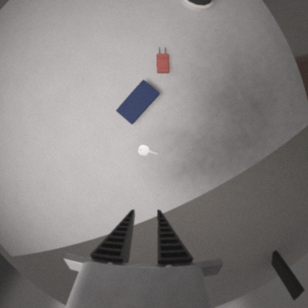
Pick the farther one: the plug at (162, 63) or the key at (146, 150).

It's the key.

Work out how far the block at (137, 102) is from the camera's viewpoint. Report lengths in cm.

That's 29.4 cm.

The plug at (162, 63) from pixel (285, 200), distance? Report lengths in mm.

Just about 2159 mm.

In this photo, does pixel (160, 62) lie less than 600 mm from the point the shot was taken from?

yes

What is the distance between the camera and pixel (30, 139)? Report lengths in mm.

Estimated at 345 mm.

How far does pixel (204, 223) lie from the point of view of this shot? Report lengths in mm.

About 1454 mm.

